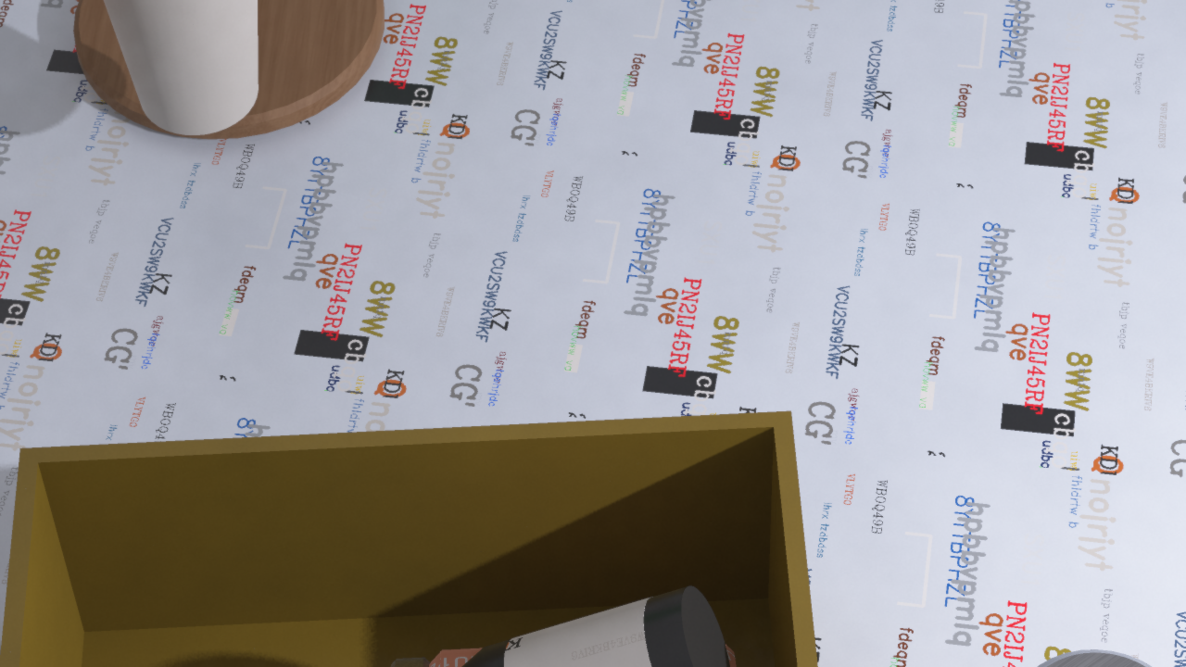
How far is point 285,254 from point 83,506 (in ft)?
0.768

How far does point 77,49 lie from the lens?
1491 mm

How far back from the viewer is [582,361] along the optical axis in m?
1.375

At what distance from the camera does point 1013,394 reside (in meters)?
1.357

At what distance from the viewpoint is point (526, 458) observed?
120.7 centimetres

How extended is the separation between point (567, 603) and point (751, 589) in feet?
0.252

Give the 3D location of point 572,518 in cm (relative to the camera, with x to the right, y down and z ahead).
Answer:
(-0.8, 7.4, 123.9)

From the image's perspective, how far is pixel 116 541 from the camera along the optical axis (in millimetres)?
1238

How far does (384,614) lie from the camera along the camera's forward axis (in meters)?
1.286

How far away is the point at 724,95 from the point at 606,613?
0.405 metres

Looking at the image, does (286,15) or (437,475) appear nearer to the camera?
(437,475)

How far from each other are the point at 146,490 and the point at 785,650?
0.257 m

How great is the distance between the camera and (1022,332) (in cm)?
137.9

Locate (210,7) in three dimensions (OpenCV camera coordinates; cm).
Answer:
(-16.4, -14.0, 132.6)

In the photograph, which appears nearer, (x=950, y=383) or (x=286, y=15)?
(x=950, y=383)

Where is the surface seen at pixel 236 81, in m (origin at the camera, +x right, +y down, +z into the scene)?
(-0.159, -0.112, 1.376)

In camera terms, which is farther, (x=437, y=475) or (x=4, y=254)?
(x=4, y=254)

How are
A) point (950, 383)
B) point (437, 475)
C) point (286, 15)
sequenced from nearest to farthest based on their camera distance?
point (437, 475) < point (950, 383) < point (286, 15)

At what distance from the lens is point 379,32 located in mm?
1494

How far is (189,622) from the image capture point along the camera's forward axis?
1.284 m

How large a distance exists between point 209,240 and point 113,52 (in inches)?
4.81

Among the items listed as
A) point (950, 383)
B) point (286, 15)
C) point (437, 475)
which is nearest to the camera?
point (437, 475)

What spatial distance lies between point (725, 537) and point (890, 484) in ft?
0.348
